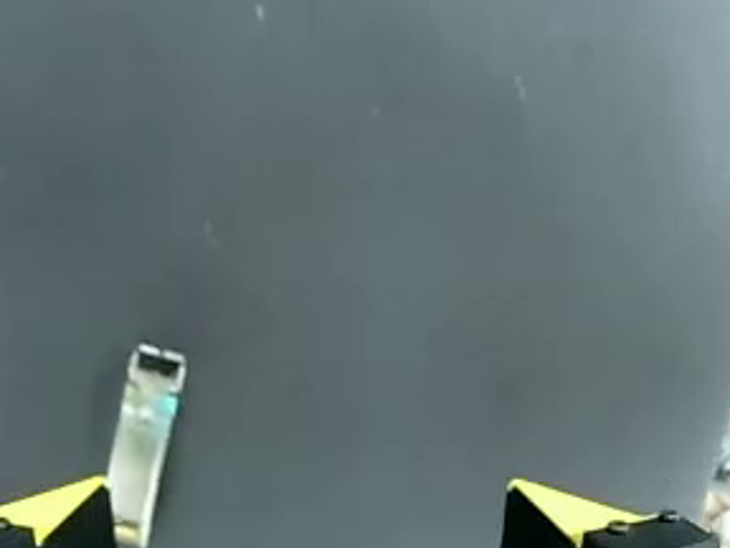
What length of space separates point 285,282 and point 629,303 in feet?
0.407

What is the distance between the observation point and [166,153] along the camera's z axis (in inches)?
5.21

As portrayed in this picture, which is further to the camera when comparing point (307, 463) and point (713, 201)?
point (713, 201)

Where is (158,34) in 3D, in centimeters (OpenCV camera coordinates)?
(-5.6, -6.7, 13.0)

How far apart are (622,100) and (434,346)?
117mm

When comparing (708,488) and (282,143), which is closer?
(282,143)

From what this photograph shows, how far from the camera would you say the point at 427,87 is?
0.503 ft

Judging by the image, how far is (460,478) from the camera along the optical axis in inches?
6.31

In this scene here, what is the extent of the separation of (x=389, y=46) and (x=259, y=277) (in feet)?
0.256

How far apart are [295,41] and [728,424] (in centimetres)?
24.3

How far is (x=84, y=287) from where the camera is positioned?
0.127 metres

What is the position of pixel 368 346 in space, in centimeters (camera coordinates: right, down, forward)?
(0.1, 2.0, 15.0)

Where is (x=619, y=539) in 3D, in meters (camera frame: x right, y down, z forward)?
(0.041, 0.040, 0.069)

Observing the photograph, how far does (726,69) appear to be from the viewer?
0.199m

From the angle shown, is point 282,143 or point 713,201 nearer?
point 282,143

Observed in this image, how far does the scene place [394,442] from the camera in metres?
0.153

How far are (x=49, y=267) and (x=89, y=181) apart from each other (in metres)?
0.025

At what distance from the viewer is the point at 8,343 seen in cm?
12.0

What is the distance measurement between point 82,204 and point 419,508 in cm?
13.4

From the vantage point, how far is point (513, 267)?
0.163 metres

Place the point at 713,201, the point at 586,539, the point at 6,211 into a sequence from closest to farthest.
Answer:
the point at 586,539, the point at 6,211, the point at 713,201

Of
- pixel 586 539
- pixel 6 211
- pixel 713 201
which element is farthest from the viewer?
pixel 713 201

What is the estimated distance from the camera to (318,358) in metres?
0.146
